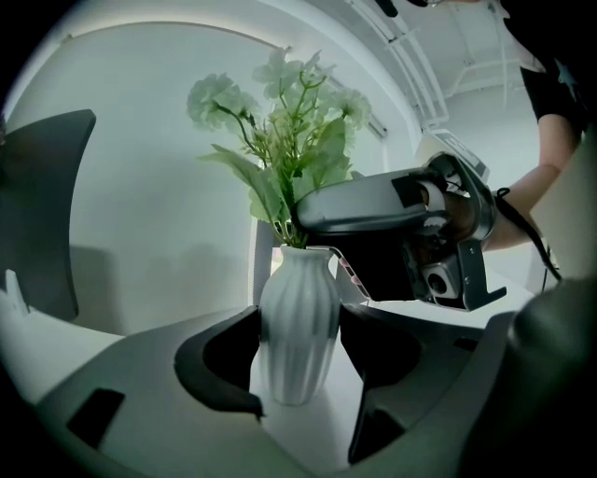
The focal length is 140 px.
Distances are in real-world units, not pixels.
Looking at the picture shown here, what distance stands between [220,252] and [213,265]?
3.3 centimetres

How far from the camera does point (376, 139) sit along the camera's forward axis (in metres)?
0.762

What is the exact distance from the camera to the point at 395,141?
752 millimetres

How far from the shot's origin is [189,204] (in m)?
0.243

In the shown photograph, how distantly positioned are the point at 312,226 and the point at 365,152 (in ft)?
2.760

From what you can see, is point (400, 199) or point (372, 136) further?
point (372, 136)

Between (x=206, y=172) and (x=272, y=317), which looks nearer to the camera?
(x=272, y=317)

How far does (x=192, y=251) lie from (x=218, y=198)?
125 millimetres

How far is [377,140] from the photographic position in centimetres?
77.0

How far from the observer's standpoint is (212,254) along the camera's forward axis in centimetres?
27.3

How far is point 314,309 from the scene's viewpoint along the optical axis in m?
0.074

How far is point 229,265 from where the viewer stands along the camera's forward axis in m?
0.293

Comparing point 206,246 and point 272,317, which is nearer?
point 272,317

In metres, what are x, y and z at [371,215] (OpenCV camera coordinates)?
(0.038, -0.012, 0.067)

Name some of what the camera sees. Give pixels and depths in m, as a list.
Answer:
- white ribbed vase (298, 326): 0.073 m

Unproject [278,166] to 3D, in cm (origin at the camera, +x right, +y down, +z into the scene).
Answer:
(-1.2, -4.5, 8.1)

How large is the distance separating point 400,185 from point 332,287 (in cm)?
7.0

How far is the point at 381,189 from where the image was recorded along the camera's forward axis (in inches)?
2.56
